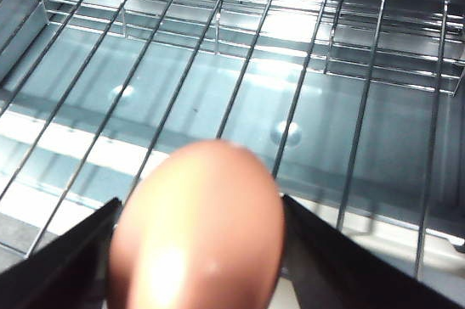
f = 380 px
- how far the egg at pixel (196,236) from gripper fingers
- 3.2cm
